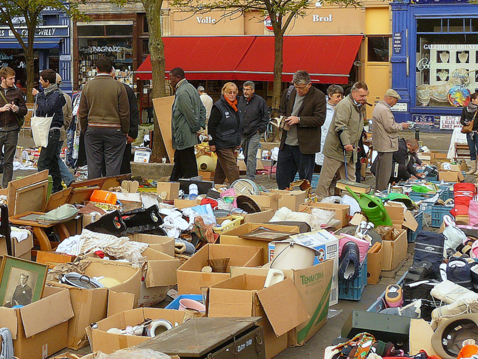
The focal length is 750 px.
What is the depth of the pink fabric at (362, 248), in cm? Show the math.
Edge pixels: (337, 237), (370, 244)
Actual span: about 31.2 cm
Span in the image = sqrt((370 - 337)^2 + (244 - 237)^2) = 34 px
Depth = focal length * actual span / span in the image = 750 * 31.2 / 34 = 688.2 cm
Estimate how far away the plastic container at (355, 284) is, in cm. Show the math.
Edge pixels: (361, 262), (360, 299)
Actual span: about 34.5 cm
Span in the image = sqrt((361 - 360)^2 + (299 - 262)^2) = 37 px
Depth = focal length * actual span / span in the image = 750 * 34.5 / 37 = 699.3 cm
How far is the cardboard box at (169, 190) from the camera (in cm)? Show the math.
Edge pixels: (156, 190), (179, 190)
Actual span: about 28.4 cm
Span in the image = 179 - 156 = 23 px
Depth = focal length * actual span / span in the image = 750 * 28.4 / 23 = 926.1 cm
